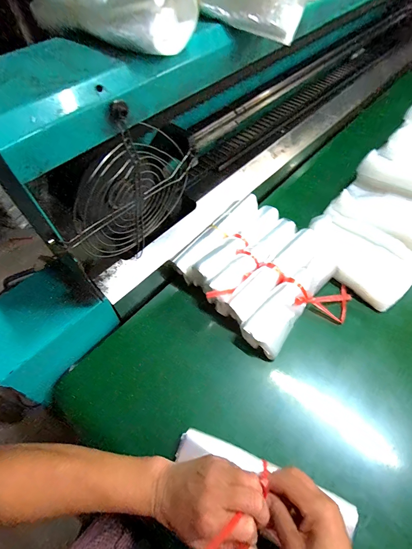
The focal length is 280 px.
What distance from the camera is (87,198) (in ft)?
0.93

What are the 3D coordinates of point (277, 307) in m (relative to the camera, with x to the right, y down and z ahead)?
(0.109, 0.050, 0.436)

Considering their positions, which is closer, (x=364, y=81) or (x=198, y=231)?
(x=198, y=231)

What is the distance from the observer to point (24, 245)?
1456 mm

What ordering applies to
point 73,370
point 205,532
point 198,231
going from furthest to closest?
1. point 198,231
2. point 73,370
3. point 205,532

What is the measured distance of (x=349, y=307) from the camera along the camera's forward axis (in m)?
0.47

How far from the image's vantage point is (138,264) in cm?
46.3

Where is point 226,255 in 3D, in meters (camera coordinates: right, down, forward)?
(0.035, -0.032, 0.480)

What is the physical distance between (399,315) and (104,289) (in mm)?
475

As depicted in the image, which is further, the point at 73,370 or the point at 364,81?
the point at 364,81

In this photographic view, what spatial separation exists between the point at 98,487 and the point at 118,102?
0.38 m

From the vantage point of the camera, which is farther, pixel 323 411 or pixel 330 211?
pixel 330 211

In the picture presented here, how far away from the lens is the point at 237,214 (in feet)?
1.72

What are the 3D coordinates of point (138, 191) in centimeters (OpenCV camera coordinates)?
(-8.1, -9.9, 34.1)

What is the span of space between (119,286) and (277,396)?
0.957 feet

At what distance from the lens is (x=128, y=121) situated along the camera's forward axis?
266 mm

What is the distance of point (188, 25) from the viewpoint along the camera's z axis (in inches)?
10.38

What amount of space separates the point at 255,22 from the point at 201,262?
307mm

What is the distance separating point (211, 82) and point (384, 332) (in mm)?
437

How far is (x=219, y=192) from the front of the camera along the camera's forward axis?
53.1 cm

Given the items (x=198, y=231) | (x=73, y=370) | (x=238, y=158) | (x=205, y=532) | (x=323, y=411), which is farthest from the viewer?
(x=238, y=158)

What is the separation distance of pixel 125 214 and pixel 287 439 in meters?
0.36

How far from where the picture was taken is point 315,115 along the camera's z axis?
2.195ft
